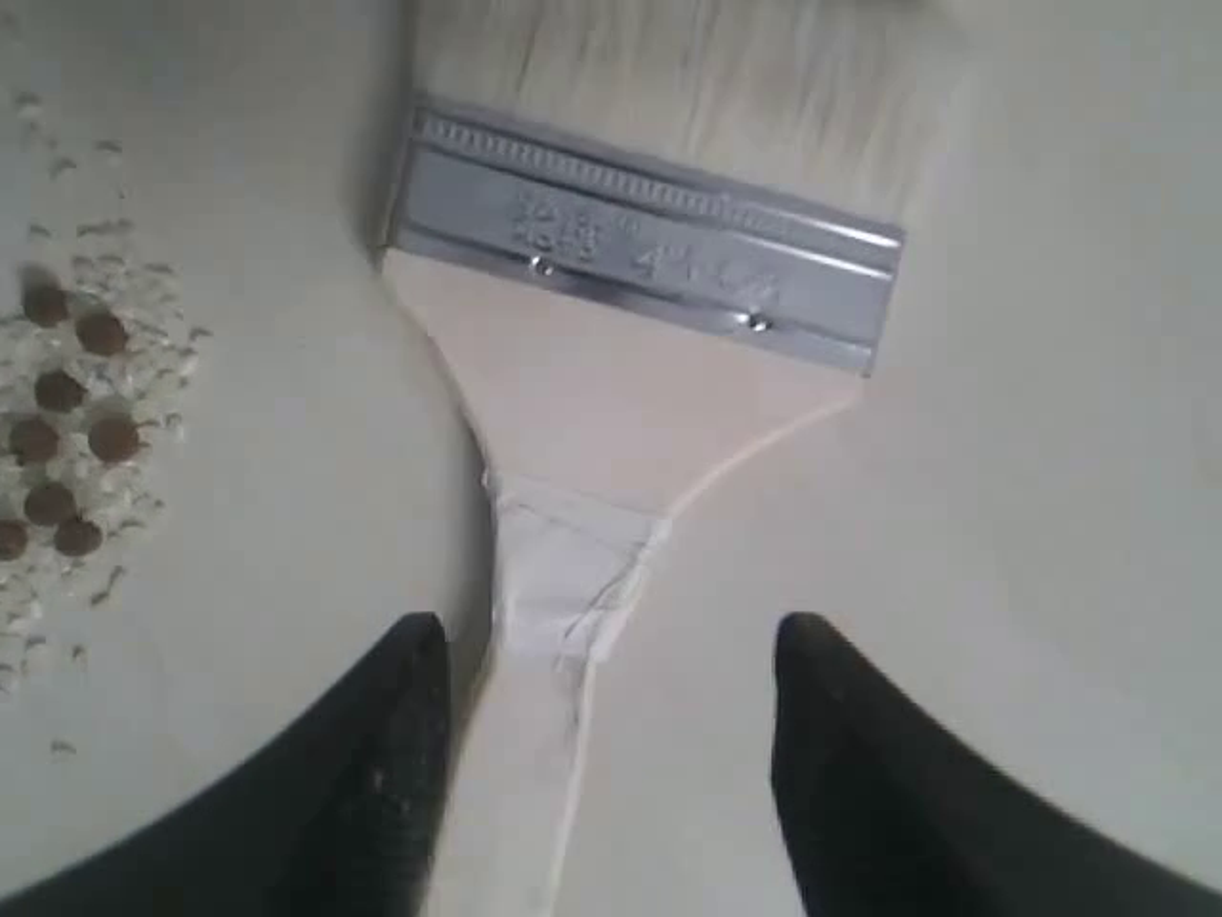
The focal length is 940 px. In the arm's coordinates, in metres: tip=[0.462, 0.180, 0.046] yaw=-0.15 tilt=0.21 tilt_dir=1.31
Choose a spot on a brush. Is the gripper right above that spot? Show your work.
Brush: pixel (701, 167)
Where the gripper would land: (600, 542)
Offset right in the picture ≈ 0.018 m
Offset up in the picture ≈ 0.074 m
Picture right, in the arm's axes = (cos(yaw), sin(yaw)) = (cos(-0.15), sin(-0.15)) = (0.989, -0.149)
Picture up, in the arm's axes = (-sin(yaw), cos(yaw)) = (0.149, 0.989)
Move = offset right × picture right + offset up × picture up = 0.018 × (0.989, -0.149) + 0.074 × (0.149, 0.989) = (0.029, 0.071) m
New position = tip + move = (0.462, 0.180) + (0.029, 0.071) = (0.491, 0.251) m
Distance to move = √(0.029² + 0.071²) = 0.077 m
Lined up (within 0.02 m)? 0.077 ≥ 0.02, so no
